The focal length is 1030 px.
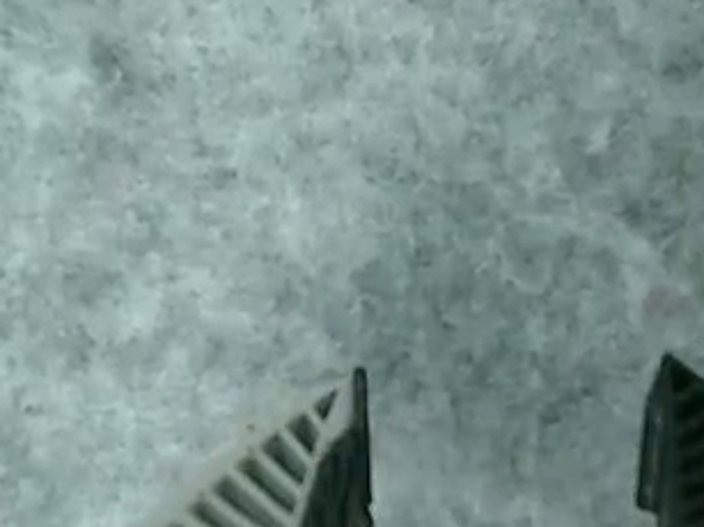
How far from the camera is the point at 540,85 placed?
5.03 inches

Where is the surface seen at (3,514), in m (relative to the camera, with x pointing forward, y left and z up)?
(0.135, 0.043, -0.031)

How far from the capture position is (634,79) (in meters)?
0.13

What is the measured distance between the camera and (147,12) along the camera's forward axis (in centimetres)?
12.6

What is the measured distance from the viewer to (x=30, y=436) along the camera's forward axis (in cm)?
13.3

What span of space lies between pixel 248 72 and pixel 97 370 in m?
0.04

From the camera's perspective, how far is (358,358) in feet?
0.44

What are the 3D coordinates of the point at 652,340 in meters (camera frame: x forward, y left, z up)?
(0.132, -0.039, -0.010)

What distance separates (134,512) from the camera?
135 mm

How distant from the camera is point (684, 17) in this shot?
0.13m

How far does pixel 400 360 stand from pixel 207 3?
0.162 feet

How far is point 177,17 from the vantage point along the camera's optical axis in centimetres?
12.6

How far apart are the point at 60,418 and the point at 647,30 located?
0.09m

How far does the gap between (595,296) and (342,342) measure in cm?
3.3

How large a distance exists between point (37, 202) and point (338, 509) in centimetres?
5.3

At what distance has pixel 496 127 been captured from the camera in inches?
5.06

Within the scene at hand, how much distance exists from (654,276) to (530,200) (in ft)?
0.06

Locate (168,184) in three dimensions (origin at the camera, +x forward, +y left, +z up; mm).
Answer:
(129, 22, 10)
